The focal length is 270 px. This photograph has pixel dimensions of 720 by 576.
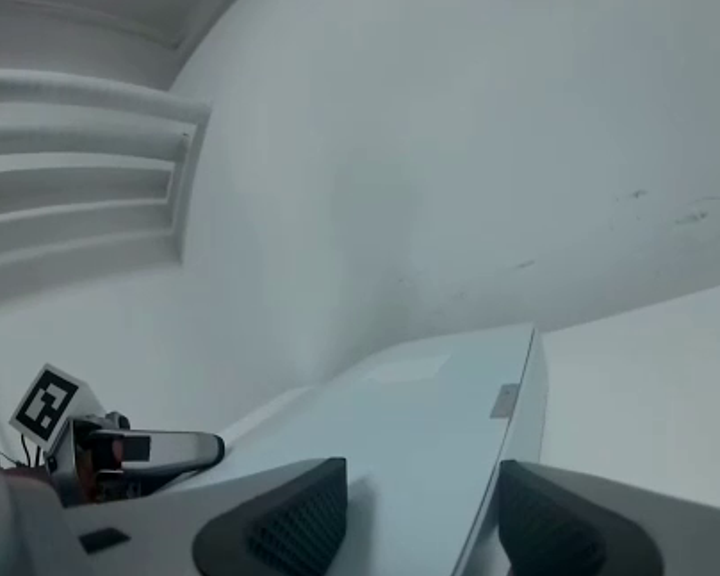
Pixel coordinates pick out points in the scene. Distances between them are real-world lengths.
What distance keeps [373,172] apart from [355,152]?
0.246 ft

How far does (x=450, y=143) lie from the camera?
21.22 inches

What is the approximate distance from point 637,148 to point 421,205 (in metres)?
0.465

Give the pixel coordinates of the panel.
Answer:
(412, 501)

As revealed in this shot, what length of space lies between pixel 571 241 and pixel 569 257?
0.106 feet

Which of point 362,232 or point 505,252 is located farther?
point 362,232

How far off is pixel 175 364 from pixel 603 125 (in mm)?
1575

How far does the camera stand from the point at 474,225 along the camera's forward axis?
0.539 metres

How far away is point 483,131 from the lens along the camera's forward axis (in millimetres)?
496

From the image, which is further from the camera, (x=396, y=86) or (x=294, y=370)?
(x=294, y=370)

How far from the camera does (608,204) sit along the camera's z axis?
0.383 m

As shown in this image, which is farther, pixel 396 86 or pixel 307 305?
pixel 307 305

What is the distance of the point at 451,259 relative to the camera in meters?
0.578

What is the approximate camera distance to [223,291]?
1.089 meters

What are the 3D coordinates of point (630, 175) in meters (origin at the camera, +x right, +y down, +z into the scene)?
(0.491, -0.241, 0.350)

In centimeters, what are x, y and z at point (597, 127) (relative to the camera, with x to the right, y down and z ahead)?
(43.2, -33.5, 37.0)

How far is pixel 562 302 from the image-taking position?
0.456 metres

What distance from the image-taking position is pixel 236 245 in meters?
0.987
